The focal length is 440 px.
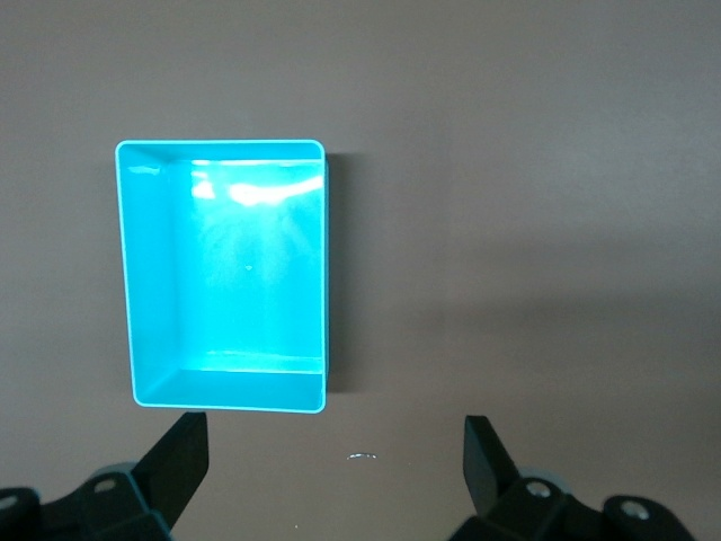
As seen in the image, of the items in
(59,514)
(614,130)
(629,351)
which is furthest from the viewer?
(629,351)

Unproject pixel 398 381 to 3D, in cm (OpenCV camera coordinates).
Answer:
(4.9, 15.2, 62.4)

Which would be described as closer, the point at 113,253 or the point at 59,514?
the point at 59,514

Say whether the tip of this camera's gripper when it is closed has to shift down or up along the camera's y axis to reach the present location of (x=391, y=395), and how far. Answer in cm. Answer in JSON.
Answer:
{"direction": "down", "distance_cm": 11.0}

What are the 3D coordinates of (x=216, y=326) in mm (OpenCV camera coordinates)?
(-211, 73, 625)

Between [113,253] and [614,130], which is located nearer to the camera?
[614,130]

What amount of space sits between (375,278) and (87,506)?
0.515m

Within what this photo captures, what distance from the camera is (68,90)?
58.7 cm

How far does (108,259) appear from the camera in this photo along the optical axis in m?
0.619

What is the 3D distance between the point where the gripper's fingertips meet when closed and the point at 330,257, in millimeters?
448

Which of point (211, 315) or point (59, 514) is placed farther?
point (211, 315)

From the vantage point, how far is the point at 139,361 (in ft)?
1.784

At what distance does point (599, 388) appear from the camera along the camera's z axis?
0.610 metres

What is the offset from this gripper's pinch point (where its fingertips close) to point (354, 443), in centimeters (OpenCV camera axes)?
(-0.4, 18.5, 47.7)

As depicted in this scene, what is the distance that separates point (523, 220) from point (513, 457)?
0.342 metres

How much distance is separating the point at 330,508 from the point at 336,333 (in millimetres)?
277

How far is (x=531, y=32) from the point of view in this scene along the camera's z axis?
1.794 feet

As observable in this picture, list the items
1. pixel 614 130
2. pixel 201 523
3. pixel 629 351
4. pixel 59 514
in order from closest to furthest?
pixel 59 514
pixel 614 130
pixel 629 351
pixel 201 523

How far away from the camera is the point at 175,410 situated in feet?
2.127

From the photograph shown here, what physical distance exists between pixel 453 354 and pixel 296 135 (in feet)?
1.207

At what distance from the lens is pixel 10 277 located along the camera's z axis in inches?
24.81

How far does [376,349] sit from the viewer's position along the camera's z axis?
0.618 m

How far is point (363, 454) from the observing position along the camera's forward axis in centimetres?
64.4

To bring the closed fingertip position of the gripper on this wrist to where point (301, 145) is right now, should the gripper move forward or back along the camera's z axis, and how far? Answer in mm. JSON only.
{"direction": "forward", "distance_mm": 331}

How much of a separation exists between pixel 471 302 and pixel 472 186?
6.18 inches

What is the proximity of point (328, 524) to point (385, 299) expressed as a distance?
363mm

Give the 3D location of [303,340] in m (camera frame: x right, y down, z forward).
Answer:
(-0.086, 0.093, 0.621)
